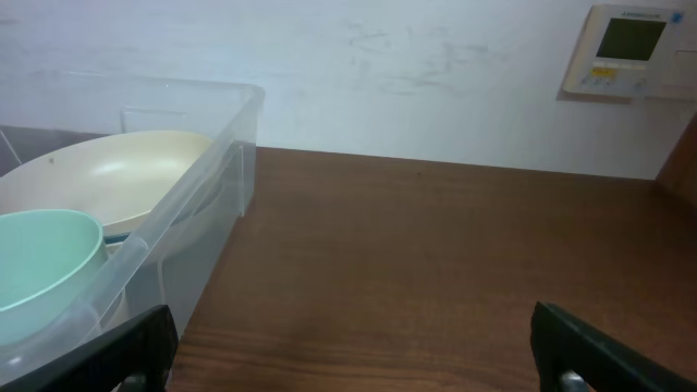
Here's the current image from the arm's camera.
Q: Is the bowl at 51,239 left or right of the gripper, and by how much? Report lengths in centimetres. Tell me briefly.
A: It comes to 16 centimetres to the left.
